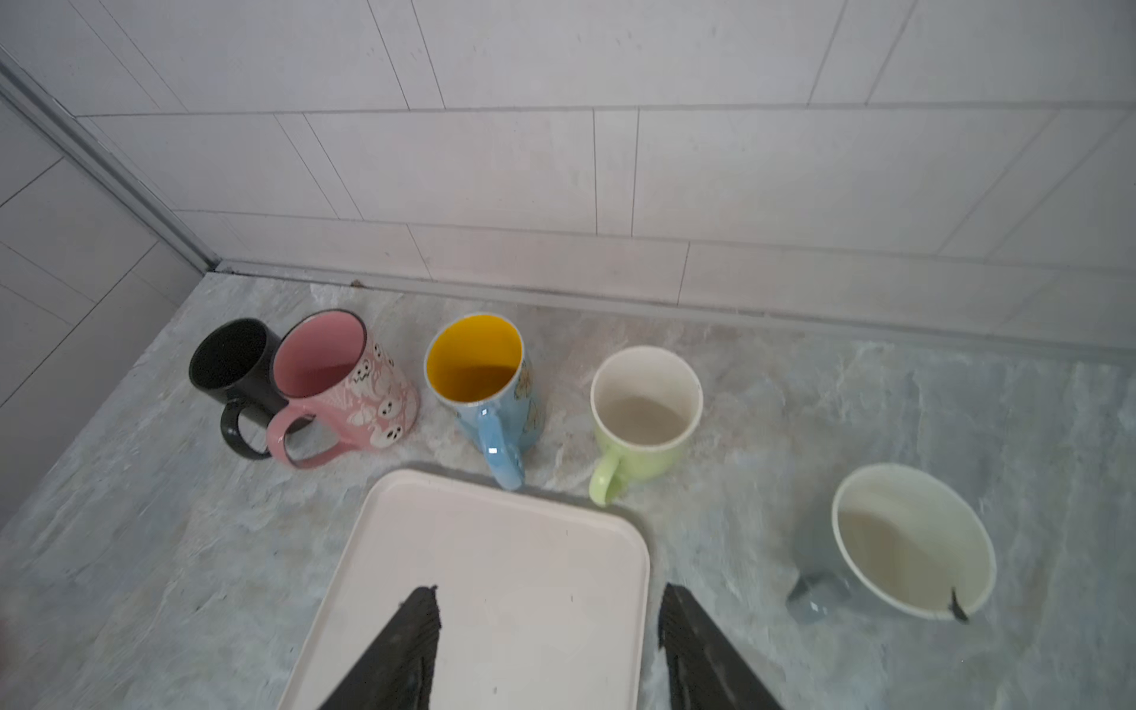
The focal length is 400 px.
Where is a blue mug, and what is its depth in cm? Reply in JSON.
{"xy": [479, 371], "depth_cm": 37.2}
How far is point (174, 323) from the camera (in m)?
0.562
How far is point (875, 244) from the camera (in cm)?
36.4
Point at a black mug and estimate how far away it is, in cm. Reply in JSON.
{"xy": [231, 363], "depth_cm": 41.9}
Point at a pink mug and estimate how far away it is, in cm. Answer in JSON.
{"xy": [321, 351], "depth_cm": 37.8}
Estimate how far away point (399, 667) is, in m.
0.070
